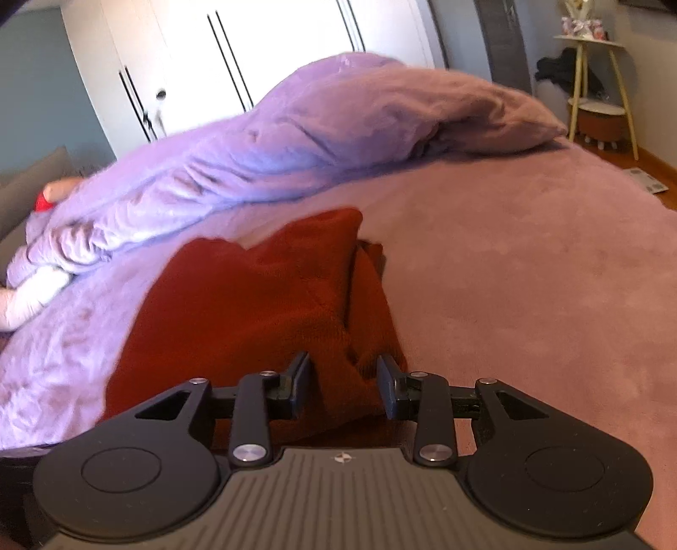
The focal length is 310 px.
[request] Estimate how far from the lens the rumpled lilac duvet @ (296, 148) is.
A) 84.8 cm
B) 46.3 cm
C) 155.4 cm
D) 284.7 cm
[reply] B
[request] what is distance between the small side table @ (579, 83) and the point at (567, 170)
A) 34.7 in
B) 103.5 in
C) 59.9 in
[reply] C
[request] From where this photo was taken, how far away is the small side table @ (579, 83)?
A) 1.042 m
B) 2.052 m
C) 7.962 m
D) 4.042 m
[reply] A
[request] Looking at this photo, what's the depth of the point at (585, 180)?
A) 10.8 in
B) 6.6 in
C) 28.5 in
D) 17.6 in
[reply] A
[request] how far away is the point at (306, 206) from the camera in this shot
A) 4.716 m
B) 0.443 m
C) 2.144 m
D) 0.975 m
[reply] B
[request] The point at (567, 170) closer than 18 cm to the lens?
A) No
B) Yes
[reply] A
